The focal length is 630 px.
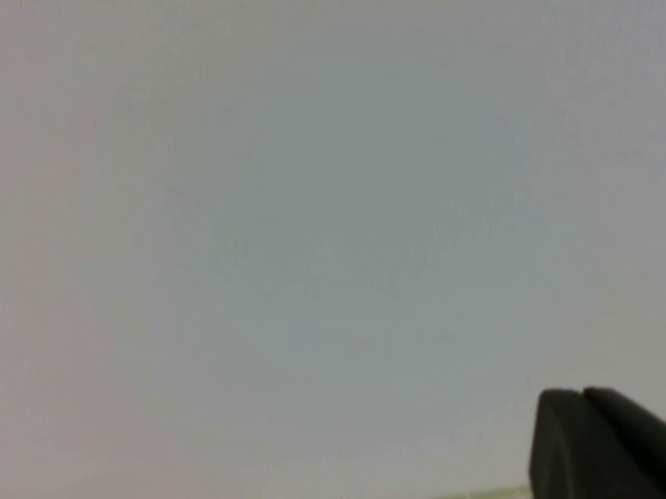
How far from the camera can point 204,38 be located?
47.7 cm

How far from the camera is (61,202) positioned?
0.507 metres

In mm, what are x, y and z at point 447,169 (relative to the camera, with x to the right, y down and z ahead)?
(97, -70, 497)

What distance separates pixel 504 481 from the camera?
0.600 metres

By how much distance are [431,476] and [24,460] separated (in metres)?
0.382

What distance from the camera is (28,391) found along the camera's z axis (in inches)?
22.28

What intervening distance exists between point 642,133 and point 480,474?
1.101 ft

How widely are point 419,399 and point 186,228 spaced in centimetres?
25.8

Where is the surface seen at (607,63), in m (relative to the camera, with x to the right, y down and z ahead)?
(0.209, -0.144, 0.471)

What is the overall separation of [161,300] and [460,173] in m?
0.270

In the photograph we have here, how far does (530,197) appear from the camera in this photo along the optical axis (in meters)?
0.504

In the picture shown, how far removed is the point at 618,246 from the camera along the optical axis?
1.700ft

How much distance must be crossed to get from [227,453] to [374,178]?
295mm

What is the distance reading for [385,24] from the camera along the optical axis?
1.525 feet

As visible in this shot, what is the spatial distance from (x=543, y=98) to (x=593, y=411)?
0.422 metres

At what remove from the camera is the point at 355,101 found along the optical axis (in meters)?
0.481

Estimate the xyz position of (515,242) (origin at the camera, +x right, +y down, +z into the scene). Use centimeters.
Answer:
(15.6, -1.2, 51.7)

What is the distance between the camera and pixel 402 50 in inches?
18.46
